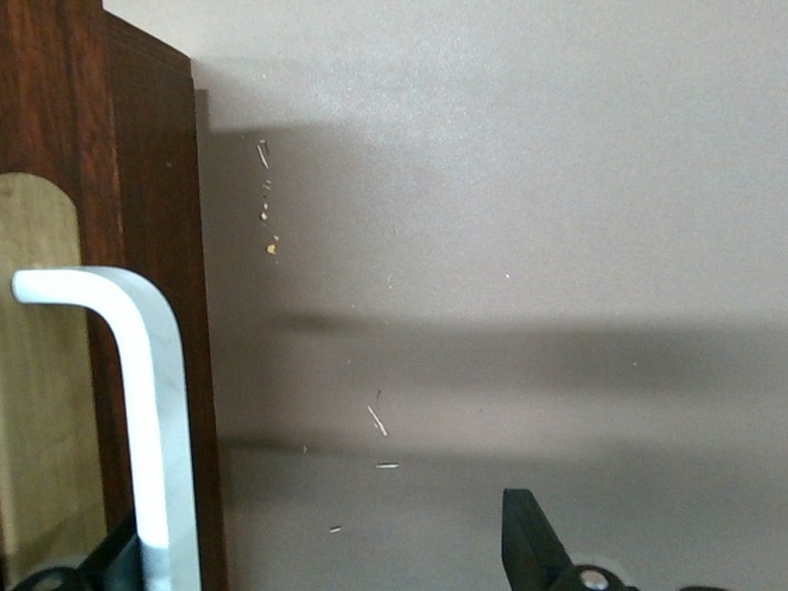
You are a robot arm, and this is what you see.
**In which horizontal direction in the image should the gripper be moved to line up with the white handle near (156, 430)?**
Left

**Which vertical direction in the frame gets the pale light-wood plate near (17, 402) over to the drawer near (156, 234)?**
Up

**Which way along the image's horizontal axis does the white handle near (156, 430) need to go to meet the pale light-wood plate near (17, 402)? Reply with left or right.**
Left

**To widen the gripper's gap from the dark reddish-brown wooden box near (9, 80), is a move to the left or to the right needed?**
Right

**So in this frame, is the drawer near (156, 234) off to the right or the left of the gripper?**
Left

